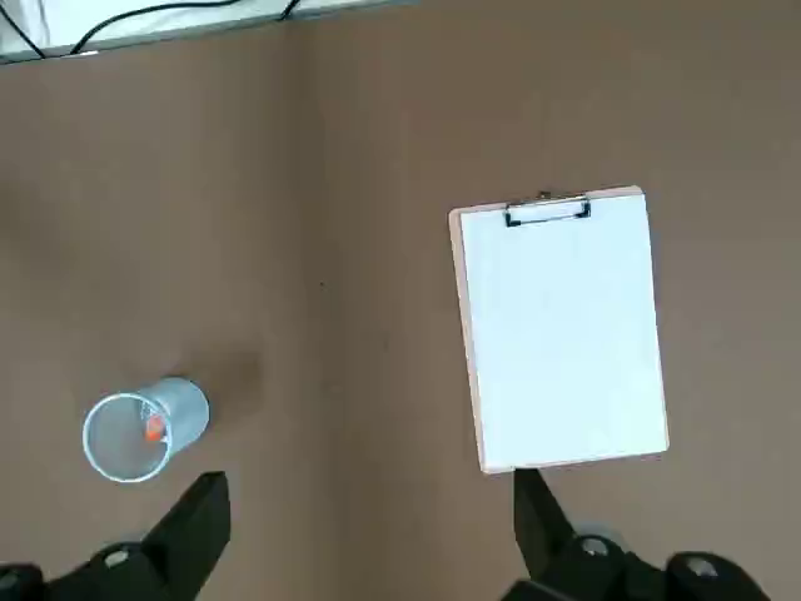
> Do you know how wide the flat white clipboard at <563, 328> is?
a. 106 millimeters
b. 468 millimeters
c. 223 millimeters
d. 50 millimeters
c
> Estimate the distance that separates the translucent blue plastic cup at <142, 431> and the flat white clipboard at <563, 328>.
a. 217 millimeters
b. 327 millimeters
c. 492 millimeters
c
